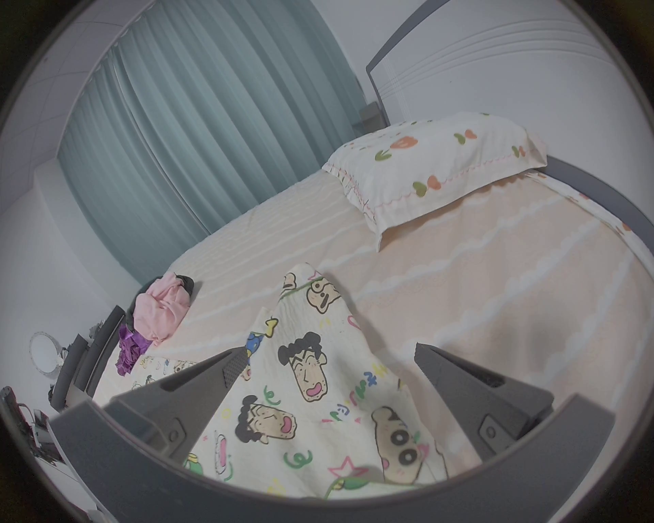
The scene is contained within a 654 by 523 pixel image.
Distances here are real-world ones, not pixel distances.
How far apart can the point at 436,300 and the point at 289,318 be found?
14.5 cm

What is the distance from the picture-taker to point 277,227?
1.653 ft

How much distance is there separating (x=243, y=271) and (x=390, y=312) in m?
0.342

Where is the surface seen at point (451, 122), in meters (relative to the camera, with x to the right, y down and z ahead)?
(0.224, -0.252, 0.222)

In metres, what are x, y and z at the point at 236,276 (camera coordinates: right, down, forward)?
(-0.213, 0.034, 0.386)

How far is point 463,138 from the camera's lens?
0.662ft

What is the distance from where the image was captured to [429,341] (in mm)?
125

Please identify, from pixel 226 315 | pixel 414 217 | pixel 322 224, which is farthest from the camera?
pixel 322 224

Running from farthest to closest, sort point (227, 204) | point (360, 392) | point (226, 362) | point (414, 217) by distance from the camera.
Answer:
point (227, 204), point (414, 217), point (360, 392), point (226, 362)

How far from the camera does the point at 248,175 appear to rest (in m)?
1.210

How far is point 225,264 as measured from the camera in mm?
493

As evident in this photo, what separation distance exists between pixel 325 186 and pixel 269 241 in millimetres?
300

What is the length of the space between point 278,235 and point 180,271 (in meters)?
0.752

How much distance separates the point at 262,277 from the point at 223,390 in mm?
274

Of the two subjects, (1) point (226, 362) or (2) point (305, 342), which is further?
(2) point (305, 342)

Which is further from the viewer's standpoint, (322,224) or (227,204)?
(227,204)

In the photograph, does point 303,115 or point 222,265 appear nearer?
point 222,265

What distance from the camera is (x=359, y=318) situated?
0.170 meters

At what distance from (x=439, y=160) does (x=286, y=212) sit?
47.5 cm

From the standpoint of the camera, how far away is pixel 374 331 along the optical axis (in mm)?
154

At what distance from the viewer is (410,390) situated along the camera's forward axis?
104 mm

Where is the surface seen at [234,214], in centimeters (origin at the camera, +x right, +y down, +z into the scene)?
(-79.1, -40.5, 137.6)

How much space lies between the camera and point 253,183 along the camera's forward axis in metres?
1.249
